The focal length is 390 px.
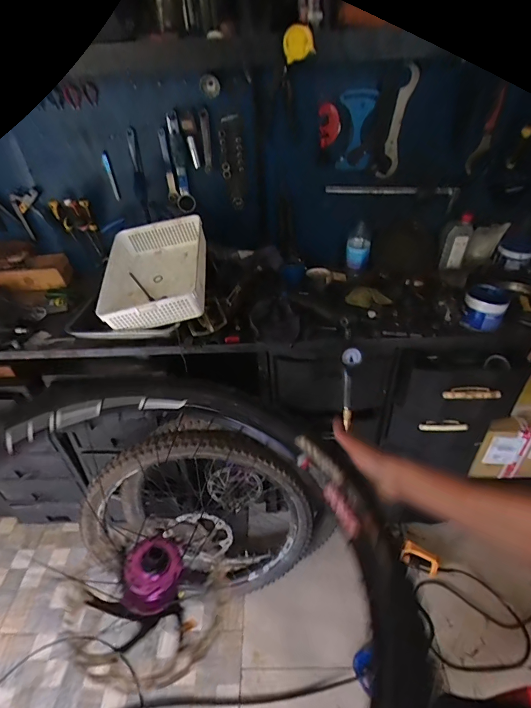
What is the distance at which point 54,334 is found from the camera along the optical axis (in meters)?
1.069

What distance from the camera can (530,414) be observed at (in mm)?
1234

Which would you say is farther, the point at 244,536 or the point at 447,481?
the point at 244,536

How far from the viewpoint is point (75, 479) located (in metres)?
1.387

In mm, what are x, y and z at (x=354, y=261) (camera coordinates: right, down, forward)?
(288, -300, 1237)

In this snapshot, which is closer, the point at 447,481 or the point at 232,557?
the point at 447,481

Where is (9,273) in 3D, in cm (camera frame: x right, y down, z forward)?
(-79.6, -25.1, 121.3)

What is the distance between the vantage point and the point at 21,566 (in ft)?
4.717

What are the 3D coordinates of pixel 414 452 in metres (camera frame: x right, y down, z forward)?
(0.479, 0.314, 1.247)

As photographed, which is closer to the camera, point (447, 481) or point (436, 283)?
point (447, 481)

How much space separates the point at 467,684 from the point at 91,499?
1178 mm

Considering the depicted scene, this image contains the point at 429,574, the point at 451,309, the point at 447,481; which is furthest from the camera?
the point at 429,574

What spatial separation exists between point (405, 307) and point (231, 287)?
0.489 metres

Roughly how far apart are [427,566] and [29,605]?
4.385 ft

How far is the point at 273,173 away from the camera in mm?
1085

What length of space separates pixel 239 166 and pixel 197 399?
0.706 metres

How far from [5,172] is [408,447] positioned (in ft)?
4.769

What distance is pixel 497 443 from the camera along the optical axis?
1.262 metres

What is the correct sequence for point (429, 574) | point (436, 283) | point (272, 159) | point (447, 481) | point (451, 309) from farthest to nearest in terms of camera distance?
1. point (429, 574)
2. point (436, 283)
3. point (272, 159)
4. point (451, 309)
5. point (447, 481)

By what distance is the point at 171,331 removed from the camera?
36.58 inches

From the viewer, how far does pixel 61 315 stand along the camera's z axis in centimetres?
113.1

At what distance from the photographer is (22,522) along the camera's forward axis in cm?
155.3

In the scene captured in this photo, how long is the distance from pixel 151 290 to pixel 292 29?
648 millimetres
